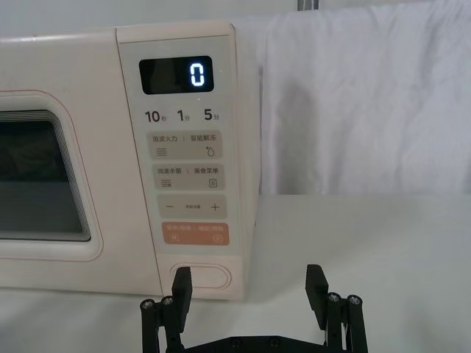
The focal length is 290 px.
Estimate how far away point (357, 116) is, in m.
0.536
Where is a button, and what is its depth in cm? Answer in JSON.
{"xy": [174, 206], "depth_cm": 24.5}
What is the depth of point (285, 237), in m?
0.396
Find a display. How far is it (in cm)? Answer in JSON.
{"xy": [188, 73], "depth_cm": 20.3}
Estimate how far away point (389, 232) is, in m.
0.398
